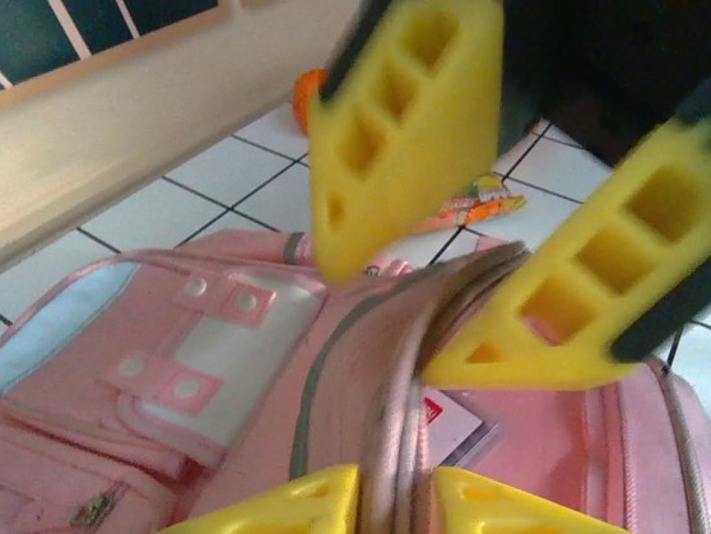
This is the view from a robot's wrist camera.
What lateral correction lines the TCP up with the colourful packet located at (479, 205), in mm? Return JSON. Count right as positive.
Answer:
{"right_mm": 80}
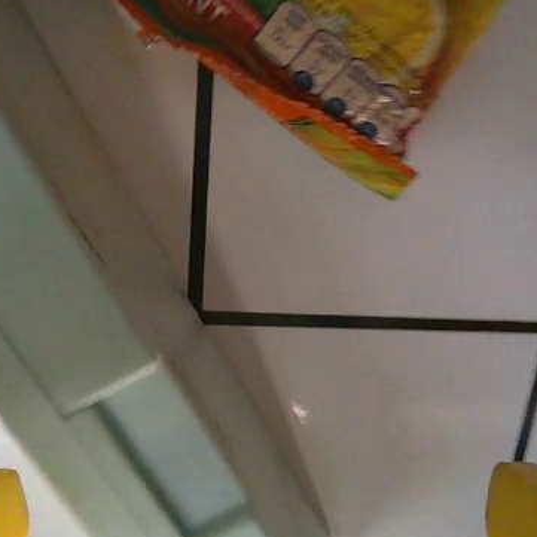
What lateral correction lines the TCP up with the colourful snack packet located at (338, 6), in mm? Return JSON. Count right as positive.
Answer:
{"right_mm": 15}
